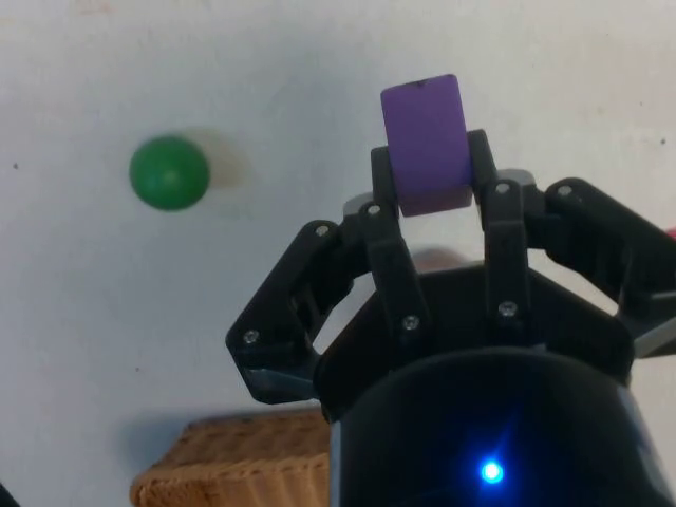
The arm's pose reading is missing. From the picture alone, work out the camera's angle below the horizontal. 53°
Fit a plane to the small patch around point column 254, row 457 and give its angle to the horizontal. 69°
